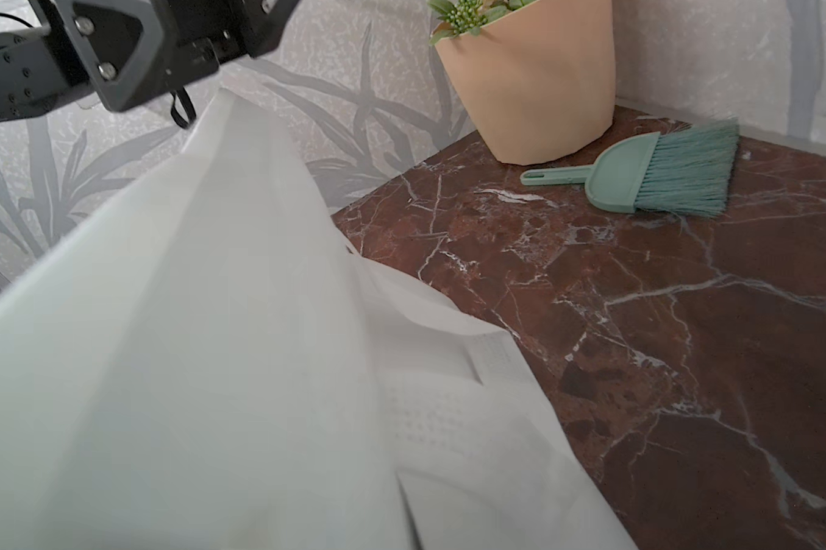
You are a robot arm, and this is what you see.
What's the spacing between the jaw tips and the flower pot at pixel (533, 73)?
Approx. 44.6 cm.
